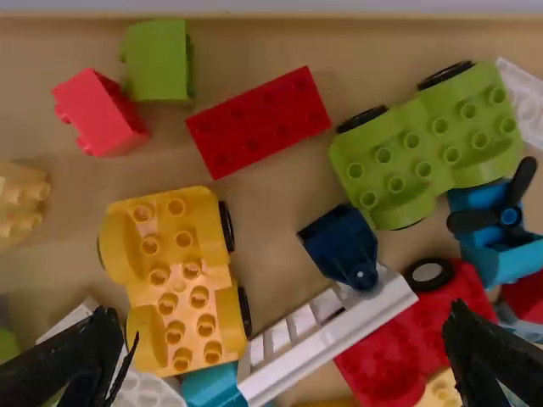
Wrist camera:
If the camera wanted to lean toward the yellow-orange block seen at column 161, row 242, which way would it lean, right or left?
Left.
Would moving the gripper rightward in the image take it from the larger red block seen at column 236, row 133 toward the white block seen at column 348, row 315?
Yes.
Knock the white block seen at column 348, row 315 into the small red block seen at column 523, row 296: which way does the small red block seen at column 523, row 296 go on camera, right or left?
Right.
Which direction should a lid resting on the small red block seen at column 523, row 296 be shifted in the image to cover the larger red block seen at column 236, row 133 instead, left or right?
Left.
